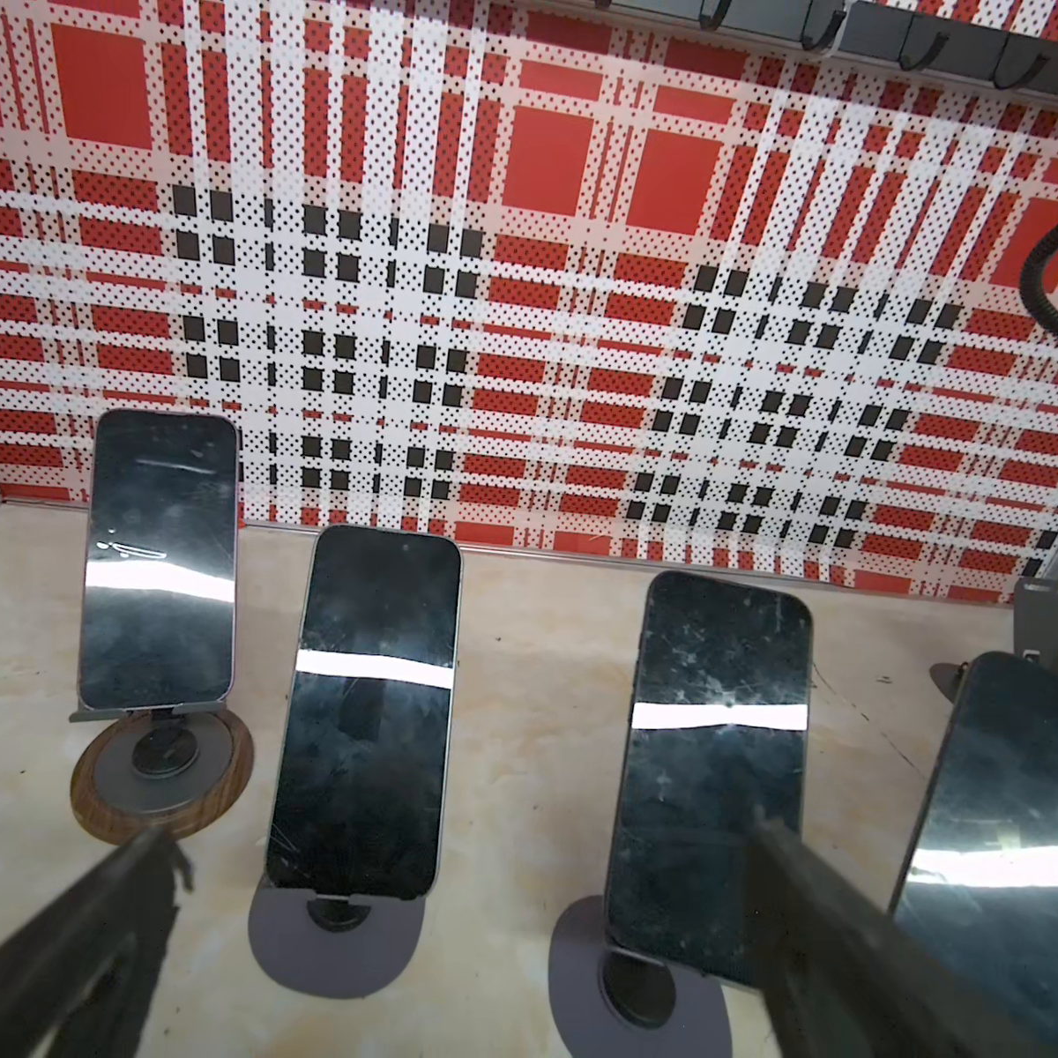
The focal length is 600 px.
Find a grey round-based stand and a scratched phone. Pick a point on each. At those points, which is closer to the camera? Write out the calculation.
Grey round-based stand: at (337, 953), depth ≈ 27.2 cm
Scratched phone: at (160, 512), depth ≈ 31.3 cm
Comparison: 27.2 < 31.3
Closer: grey round-based stand
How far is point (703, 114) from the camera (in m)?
0.51
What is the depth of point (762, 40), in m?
0.45
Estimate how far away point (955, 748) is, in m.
0.25
